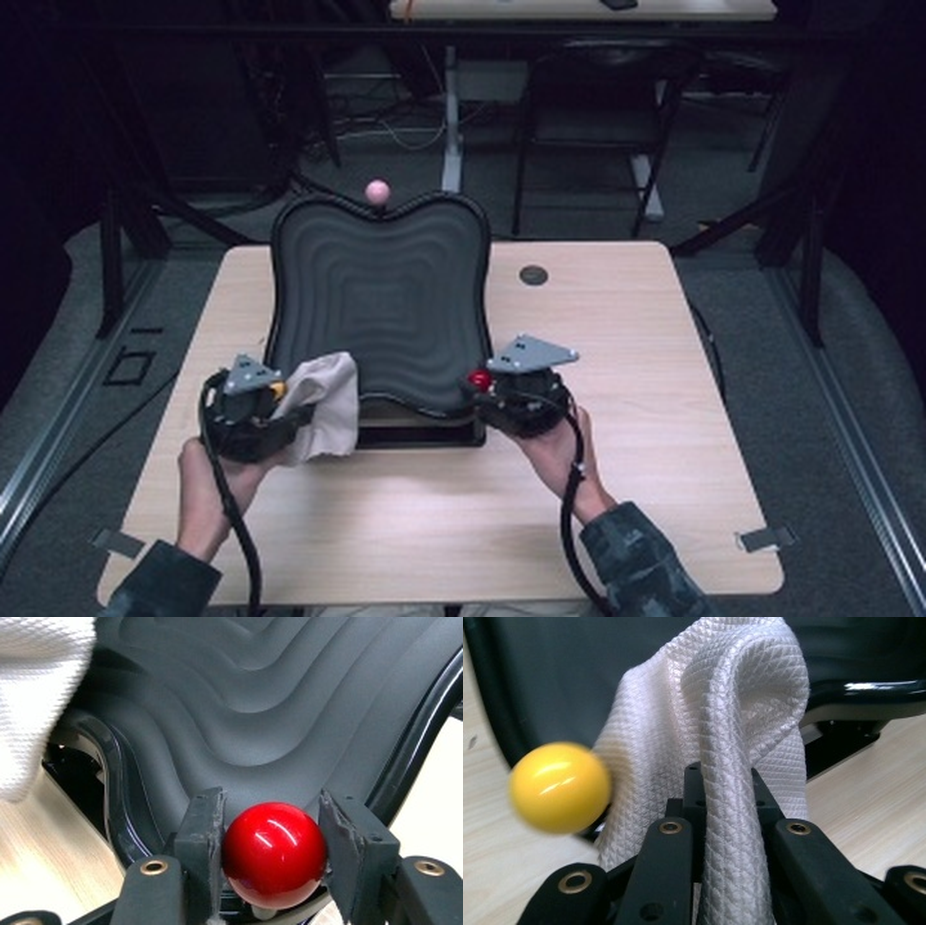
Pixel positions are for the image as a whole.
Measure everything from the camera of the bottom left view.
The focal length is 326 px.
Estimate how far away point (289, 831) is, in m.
0.089
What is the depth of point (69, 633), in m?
0.164
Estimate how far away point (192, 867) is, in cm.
7.4
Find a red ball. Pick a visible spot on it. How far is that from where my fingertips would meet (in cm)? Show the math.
Where the fingertips would meet: at (268, 815), depth ≈ 11.2 cm
Red ball: at (273, 852), depth ≈ 8.6 cm
Ahead = object depth - fingertip depth = 8.6 - 11.2 = -2.6 cm
Right of the fingertips ≈ -0.1 cm
Down from the fingertips ≈ 0.8 cm
Straight-line distance = sqrt(ahead^2 + right^2 + down^2) = sqrt((-2.6)^2 + (-0.1)^2 + 0.8^2) = 2.7 cm
